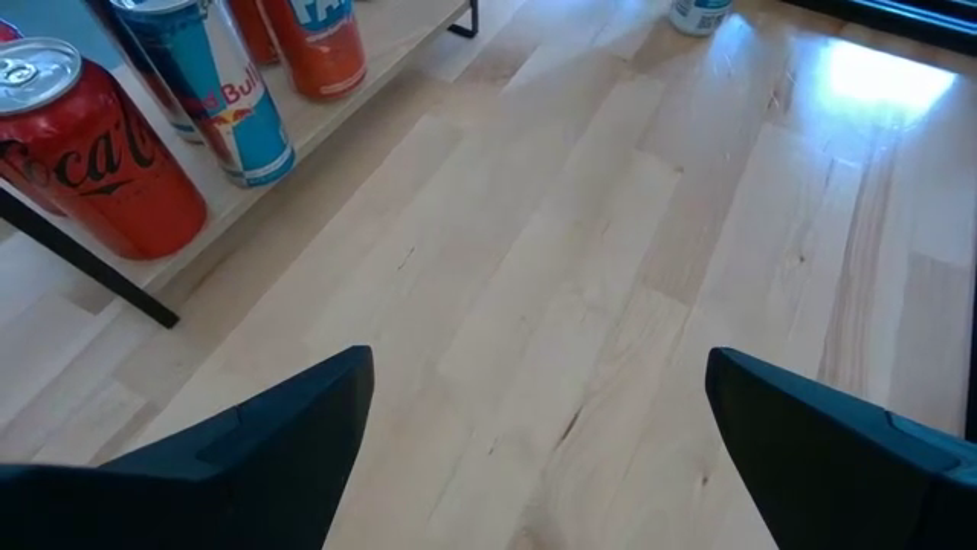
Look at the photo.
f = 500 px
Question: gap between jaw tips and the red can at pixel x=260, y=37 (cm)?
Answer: about 39.4 cm

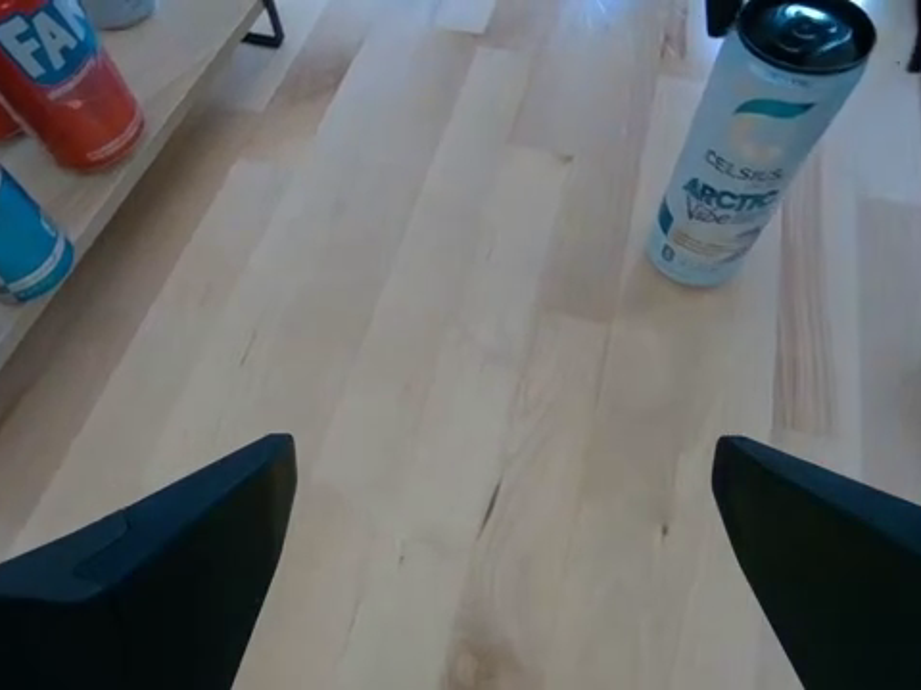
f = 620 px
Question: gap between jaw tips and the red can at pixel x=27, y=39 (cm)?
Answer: about 34.3 cm

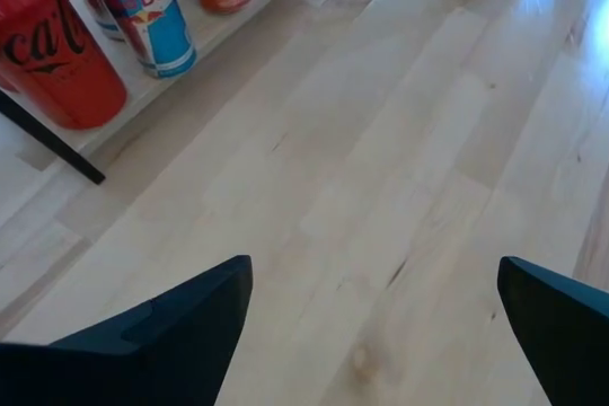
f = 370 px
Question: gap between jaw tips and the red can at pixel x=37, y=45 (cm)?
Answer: about 26.9 cm

